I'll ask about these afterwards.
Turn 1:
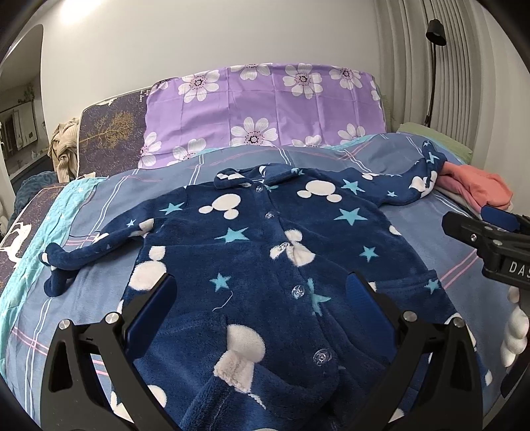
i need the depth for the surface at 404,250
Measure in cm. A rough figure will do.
24

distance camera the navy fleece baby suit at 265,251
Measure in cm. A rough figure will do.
27

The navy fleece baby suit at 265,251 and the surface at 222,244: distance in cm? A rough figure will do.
6

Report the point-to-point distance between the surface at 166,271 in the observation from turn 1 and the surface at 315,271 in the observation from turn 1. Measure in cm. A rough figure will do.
20

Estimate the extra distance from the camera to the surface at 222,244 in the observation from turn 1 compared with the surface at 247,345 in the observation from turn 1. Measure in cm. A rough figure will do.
12

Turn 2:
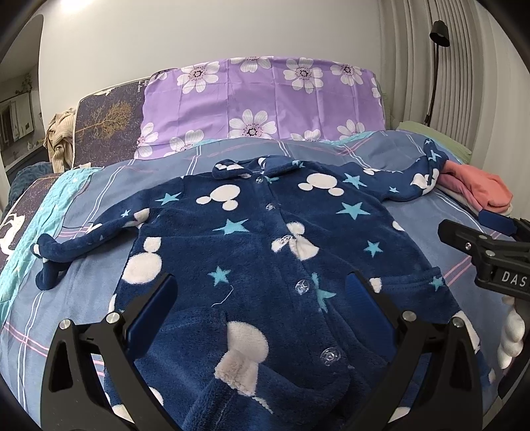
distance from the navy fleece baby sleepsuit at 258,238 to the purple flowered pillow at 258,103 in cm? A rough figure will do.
91

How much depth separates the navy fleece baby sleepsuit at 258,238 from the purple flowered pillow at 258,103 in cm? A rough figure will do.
67

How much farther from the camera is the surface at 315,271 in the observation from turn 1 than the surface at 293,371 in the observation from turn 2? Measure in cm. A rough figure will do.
11

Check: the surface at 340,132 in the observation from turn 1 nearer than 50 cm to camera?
No

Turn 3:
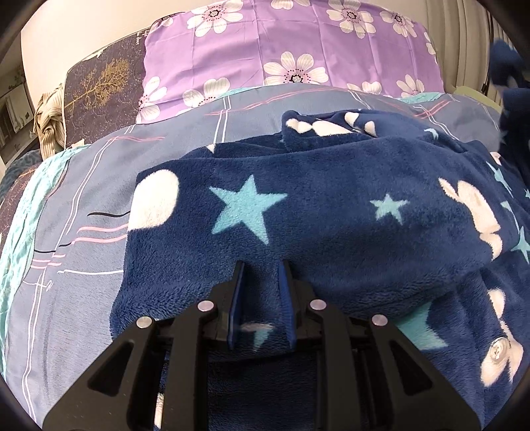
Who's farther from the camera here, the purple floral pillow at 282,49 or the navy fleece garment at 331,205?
purple floral pillow

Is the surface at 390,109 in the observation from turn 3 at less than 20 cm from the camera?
No

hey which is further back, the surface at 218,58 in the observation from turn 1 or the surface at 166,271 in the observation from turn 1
surface at 218,58 in the observation from turn 1

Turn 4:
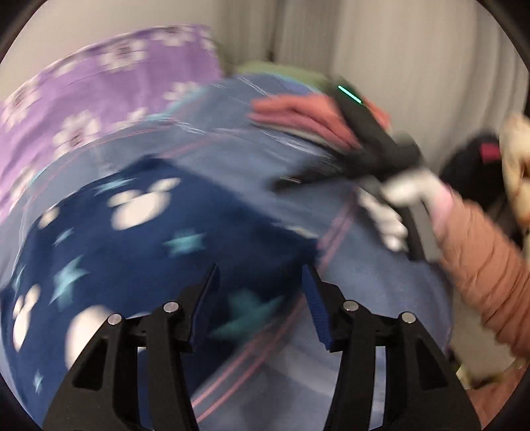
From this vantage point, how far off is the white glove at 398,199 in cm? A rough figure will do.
17

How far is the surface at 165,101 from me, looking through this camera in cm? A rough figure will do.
80

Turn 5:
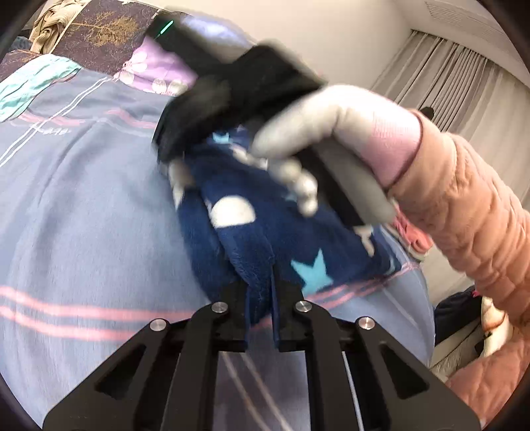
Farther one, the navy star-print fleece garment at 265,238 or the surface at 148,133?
surface at 148,133

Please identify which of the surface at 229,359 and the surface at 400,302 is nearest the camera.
surface at 229,359

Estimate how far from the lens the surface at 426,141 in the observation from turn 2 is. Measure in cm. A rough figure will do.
40

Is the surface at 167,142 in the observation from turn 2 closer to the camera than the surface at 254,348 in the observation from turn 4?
No

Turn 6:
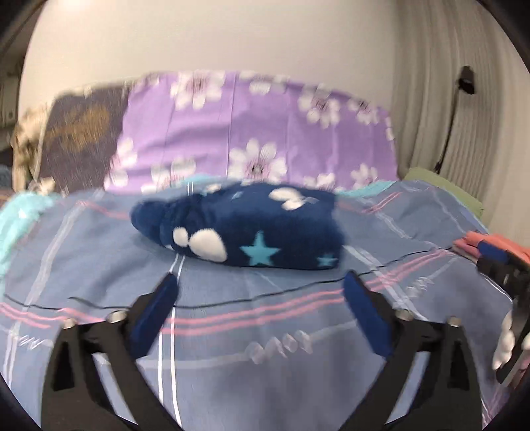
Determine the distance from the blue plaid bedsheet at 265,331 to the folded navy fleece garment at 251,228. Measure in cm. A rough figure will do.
14

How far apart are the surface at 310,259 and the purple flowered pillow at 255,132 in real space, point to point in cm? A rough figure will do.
66

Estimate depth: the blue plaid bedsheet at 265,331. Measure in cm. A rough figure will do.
19

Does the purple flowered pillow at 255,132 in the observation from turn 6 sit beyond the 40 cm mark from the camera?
Yes

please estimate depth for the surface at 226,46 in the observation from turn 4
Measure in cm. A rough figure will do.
107

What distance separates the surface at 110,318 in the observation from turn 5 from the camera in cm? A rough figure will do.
8

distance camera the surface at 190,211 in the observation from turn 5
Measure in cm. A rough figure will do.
17

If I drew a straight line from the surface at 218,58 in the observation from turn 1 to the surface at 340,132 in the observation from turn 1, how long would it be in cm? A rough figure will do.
85

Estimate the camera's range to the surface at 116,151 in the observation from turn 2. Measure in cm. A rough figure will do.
84

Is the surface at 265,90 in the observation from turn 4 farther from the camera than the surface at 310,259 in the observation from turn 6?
Yes

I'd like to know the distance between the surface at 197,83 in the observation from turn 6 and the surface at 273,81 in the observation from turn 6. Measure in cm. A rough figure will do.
35

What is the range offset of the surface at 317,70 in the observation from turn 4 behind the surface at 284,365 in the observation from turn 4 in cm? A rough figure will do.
74

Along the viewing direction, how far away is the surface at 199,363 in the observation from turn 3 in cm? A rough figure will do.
5

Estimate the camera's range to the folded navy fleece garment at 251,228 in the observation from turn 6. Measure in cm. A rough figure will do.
28

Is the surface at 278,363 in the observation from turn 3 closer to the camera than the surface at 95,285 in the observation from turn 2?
Yes

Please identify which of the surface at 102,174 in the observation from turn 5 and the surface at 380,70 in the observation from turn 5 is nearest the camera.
surface at 102,174 in the observation from turn 5

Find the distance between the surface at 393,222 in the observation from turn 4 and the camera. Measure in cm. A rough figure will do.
18

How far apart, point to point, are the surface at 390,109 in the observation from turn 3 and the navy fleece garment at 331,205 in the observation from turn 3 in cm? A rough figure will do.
46

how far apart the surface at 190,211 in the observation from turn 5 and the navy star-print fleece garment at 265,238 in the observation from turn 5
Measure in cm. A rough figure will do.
7

